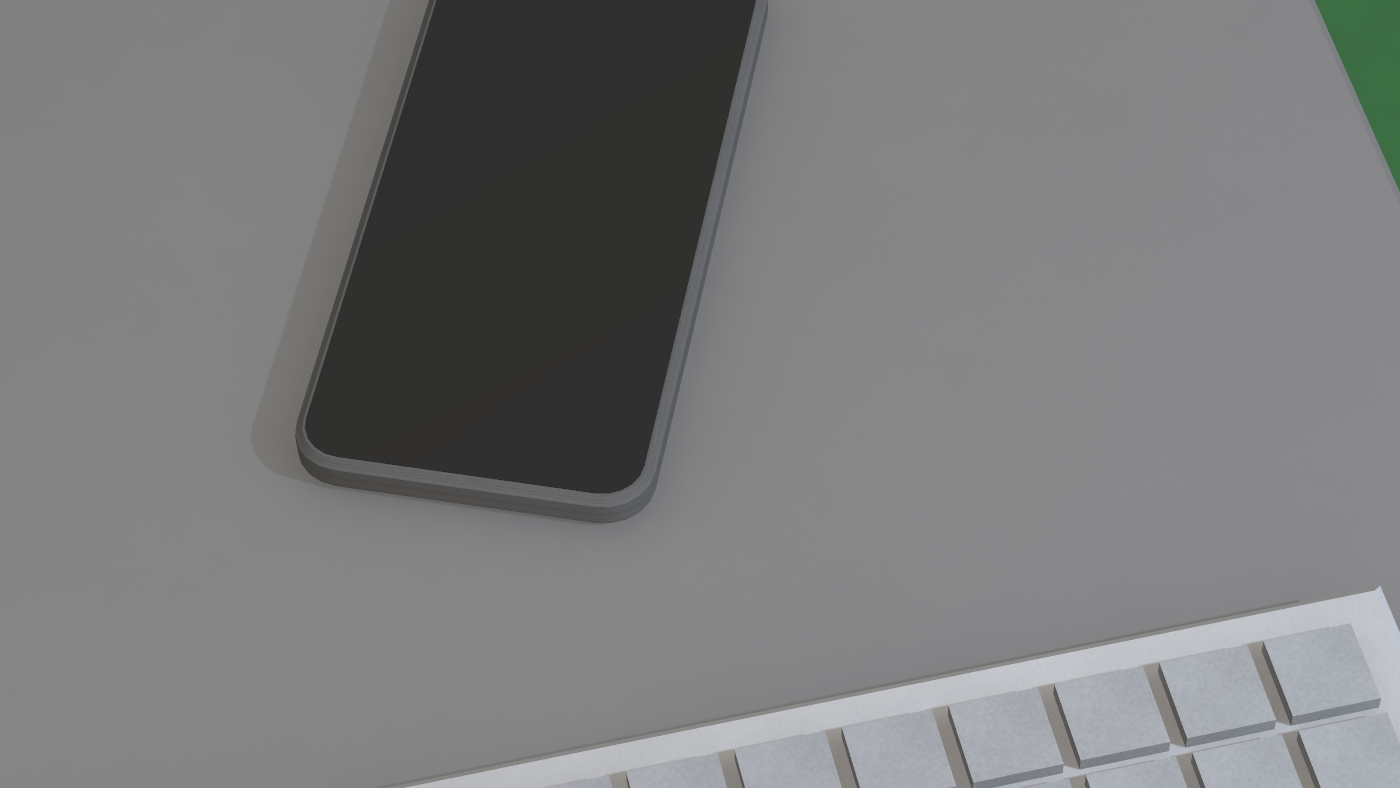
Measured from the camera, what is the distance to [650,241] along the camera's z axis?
0.714 meters

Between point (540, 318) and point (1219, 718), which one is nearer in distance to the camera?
point (1219, 718)

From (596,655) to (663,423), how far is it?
4.9 centimetres

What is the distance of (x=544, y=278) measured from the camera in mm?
709

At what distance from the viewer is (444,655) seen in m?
0.666

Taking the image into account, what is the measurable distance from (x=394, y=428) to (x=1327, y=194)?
0.191m

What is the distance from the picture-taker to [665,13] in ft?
2.464

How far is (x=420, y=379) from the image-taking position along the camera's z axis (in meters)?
0.694

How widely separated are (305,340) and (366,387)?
2.4cm

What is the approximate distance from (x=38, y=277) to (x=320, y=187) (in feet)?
0.191

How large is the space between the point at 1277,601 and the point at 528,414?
0.466 ft

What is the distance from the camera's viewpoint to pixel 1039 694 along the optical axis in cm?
63.9

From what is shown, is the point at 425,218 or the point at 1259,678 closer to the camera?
the point at 1259,678

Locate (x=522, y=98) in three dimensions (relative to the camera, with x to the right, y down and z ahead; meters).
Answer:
(-0.035, -0.059, 0.737)

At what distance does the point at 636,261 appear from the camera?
711mm

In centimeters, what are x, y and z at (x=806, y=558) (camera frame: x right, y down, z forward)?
(2.0, 3.0, 67.8)

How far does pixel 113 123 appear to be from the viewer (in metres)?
0.746

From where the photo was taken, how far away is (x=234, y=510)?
686mm

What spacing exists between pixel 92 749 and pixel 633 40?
0.188m

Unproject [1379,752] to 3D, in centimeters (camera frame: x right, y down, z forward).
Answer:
(11.6, 6.1, 63.1)
